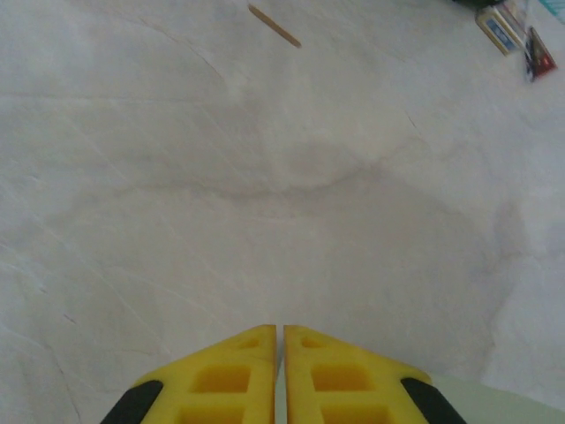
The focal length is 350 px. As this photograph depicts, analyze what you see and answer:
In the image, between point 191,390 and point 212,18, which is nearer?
point 191,390

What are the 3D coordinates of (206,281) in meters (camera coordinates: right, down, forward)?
(-0.036, 0.034, 0.175)

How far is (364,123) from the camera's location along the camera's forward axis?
24.8 cm

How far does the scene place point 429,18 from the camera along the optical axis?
1.014 ft

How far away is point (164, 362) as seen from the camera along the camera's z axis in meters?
0.160

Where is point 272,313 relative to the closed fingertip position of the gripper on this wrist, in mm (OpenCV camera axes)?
(-4, 20, 99)

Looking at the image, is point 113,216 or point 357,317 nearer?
point 113,216

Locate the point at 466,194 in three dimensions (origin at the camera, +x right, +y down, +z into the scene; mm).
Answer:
(166, -16, 302)

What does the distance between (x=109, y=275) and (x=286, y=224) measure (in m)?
0.097

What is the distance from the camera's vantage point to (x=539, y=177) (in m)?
0.379

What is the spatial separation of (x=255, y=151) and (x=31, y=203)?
0.364 ft

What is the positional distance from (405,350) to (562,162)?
1.141 feet

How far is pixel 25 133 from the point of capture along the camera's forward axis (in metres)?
0.144

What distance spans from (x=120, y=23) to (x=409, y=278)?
238mm

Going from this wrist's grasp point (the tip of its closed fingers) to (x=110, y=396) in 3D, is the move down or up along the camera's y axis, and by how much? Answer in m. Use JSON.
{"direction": "down", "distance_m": 0.043}

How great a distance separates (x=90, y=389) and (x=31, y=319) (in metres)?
0.038

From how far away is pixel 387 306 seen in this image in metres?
0.237

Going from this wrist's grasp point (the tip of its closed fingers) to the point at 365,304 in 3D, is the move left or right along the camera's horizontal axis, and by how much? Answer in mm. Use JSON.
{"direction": "right", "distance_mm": 57}

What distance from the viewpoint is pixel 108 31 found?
0.545 feet

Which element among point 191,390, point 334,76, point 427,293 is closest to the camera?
point 191,390

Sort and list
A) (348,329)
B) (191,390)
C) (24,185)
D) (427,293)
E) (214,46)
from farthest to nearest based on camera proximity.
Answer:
(427,293) → (348,329) → (214,46) → (24,185) → (191,390)

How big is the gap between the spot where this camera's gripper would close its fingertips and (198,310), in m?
0.089

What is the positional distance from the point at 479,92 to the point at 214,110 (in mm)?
283

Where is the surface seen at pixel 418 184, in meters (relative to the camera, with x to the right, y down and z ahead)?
(0.111, -0.023, 0.270)

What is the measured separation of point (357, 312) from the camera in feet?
0.729

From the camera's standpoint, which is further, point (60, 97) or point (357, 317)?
point (357, 317)

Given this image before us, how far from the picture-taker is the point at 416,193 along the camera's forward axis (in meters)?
0.268
